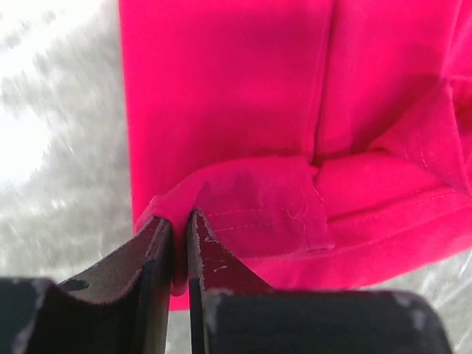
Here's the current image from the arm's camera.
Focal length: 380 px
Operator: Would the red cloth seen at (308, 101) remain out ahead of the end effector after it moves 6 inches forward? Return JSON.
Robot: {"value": false}
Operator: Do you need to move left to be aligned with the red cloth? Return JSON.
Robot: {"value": false}
